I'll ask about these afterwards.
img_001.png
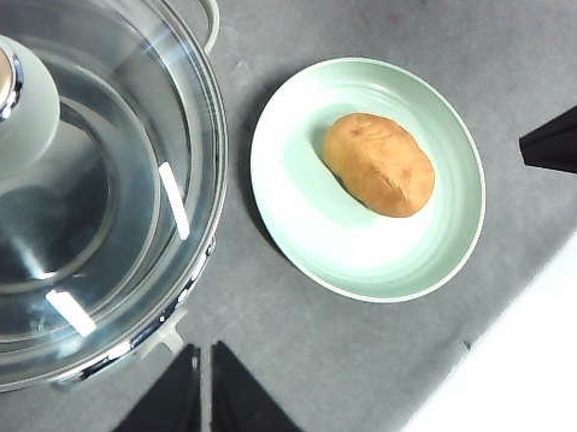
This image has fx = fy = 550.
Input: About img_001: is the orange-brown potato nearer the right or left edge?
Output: Right.
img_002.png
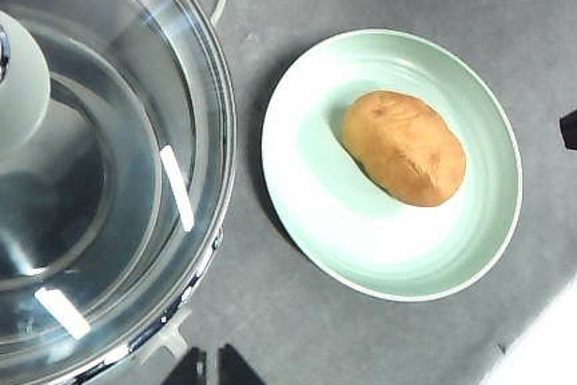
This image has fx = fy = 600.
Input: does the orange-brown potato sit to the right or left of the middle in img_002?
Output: Right.
